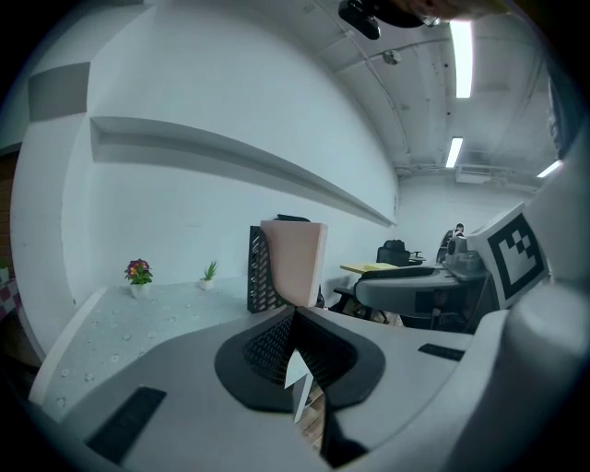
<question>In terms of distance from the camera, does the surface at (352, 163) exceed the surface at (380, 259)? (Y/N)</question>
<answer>N</answer>
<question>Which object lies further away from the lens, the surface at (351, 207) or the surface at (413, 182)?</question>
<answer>surface at (413, 182)</answer>
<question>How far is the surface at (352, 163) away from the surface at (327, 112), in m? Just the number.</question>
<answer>0.61</answer>
